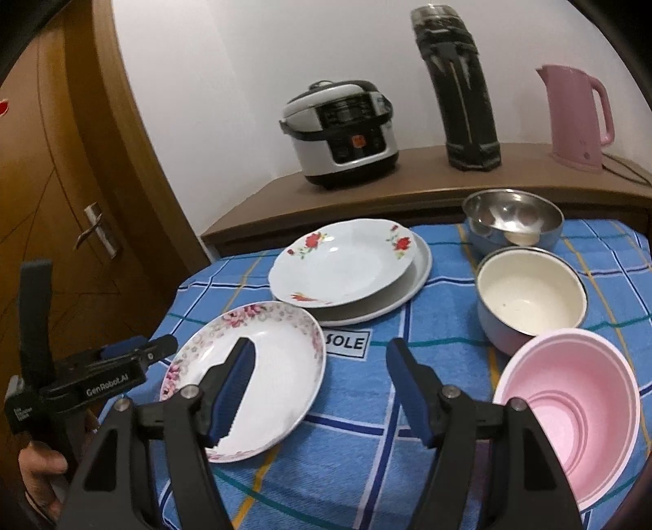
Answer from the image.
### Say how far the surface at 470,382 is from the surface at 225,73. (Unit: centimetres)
Roughly 93.9 cm.

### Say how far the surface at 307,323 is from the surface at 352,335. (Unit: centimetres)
Roughly 4.3 cm.

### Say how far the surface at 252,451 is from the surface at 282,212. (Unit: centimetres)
Roughly 39.6 cm.

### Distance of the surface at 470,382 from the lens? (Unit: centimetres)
Roughly 14.7 cm.

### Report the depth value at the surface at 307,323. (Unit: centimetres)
Roughly 22.6 cm.

